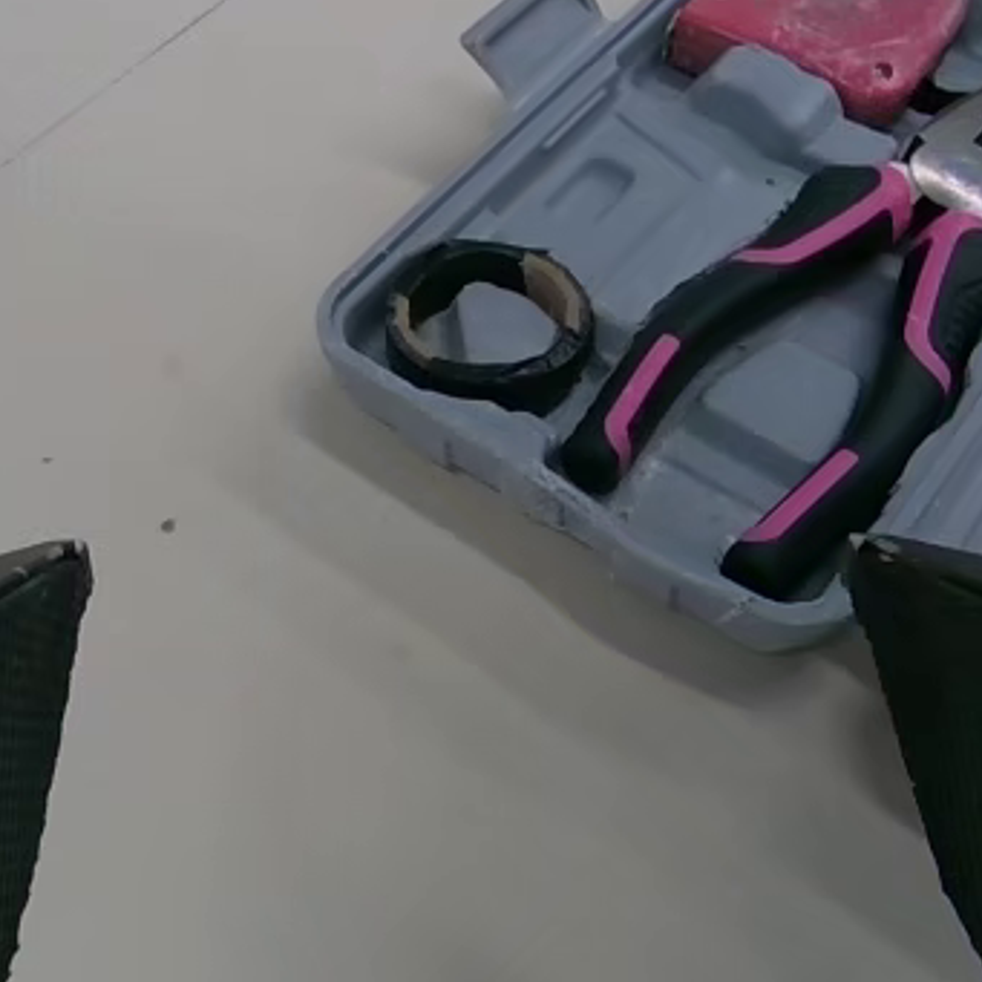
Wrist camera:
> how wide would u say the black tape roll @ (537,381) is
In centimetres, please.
4.2 cm
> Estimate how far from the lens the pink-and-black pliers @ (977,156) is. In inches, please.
9.6 in
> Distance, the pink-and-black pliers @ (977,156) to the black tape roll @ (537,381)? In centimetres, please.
11.5 cm
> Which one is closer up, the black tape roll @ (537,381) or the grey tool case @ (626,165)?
The black tape roll
